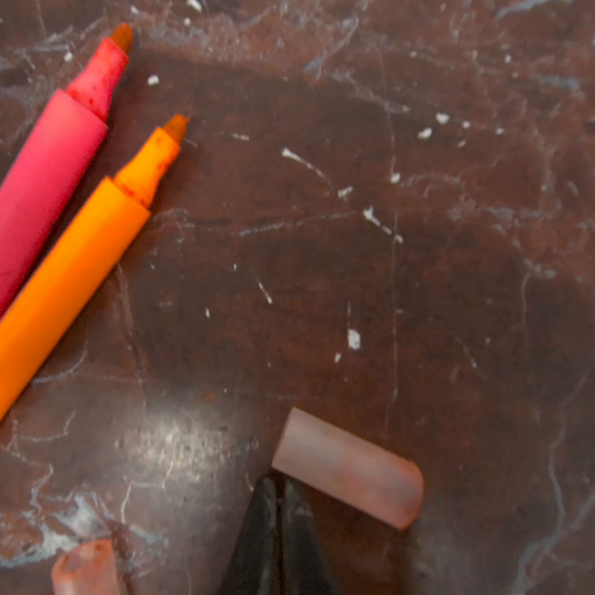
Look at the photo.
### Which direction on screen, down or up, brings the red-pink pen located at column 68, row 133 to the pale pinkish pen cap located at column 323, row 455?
down

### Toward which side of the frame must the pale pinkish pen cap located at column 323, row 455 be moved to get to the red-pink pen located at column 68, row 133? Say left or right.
left

